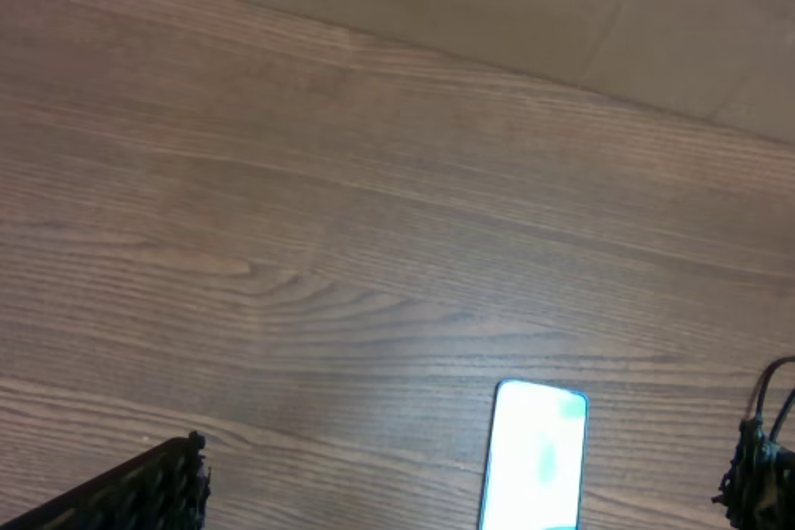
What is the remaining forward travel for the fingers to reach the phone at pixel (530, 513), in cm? Approximately 20.4 centimeters.
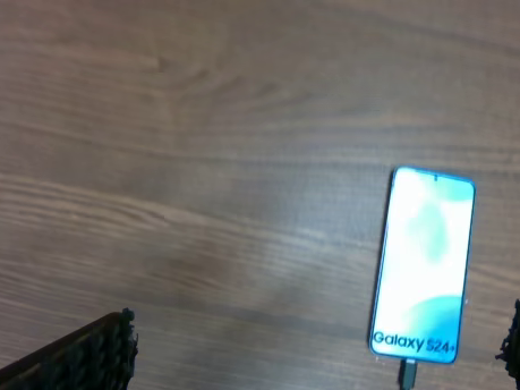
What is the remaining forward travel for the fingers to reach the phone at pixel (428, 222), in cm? Approximately 20.7 centimeters.
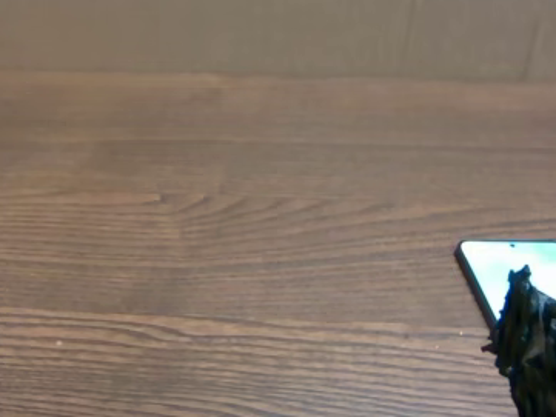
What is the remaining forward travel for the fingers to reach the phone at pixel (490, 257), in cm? Approximately 19.5 centimeters.
